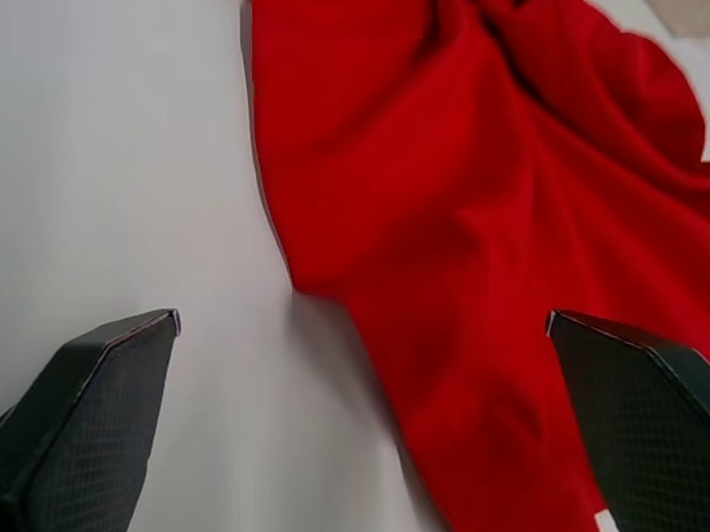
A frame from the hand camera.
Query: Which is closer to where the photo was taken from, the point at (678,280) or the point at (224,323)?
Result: The point at (224,323) is in front.
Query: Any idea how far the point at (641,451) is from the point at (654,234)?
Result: Around 19.7 cm.
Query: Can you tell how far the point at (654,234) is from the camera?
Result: Close to 24.0 cm.
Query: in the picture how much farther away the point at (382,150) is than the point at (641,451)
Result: Depth difference is 9.9 cm.
